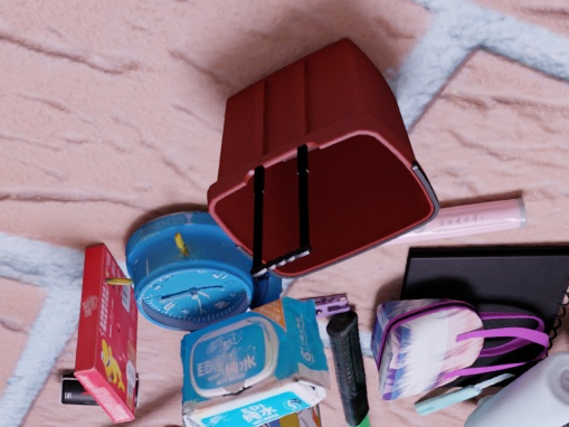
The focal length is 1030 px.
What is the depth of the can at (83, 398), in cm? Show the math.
Edges: (61, 386), (137, 391)
Physical span across the line of sight ≈ 8.0 cm
Span in the image = √((137 − 61)² + (391 − 386)²) = 76 px
Distance = focal length × physical span / span in the image = 1030 × 8.0 / 76 = 108.4 cm
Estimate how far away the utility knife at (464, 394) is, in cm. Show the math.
Edges: (414, 408), (513, 375)
Physical span across the line of sight ≈ 11.4 cm
Span in the image = √((513 − 414)² + (408 − 375)²) = 104 px
Distance = focal length × physical span / span in the image = 1030 × 11.4 / 104 = 112.9 cm
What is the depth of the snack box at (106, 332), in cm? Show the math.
Edges: (107, 247), (105, 412)
Physical span across the line of sight ≈ 14.5 cm
Span in the image = √((107 − 105)² + (412 − 247)²) = 165 px
Distance = focal length × physical span / span in the image = 1030 × 14.5 / 165 = 90.5 cm
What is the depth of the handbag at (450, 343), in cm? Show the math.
Edges: (374, 354), (543, 320)
Physical span across the line of sight ≈ 16.9 cm
Span in the image = √((543 − 374)² + (354 − 320)²) = 172 px
Distance = focal length × physical span / span in the image = 1030 × 16.9 / 172 = 101.2 cm
